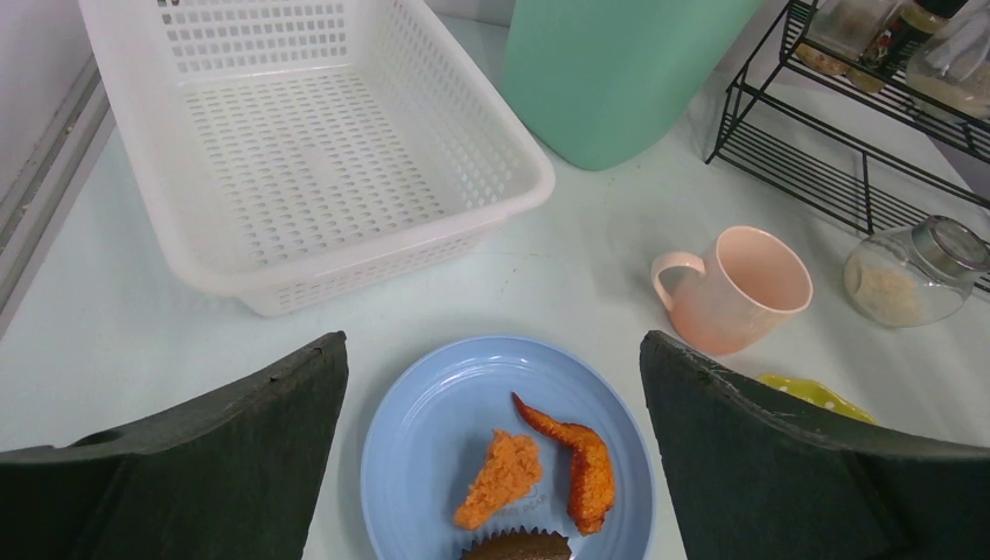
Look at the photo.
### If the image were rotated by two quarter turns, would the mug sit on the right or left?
left

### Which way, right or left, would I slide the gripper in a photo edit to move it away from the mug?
left

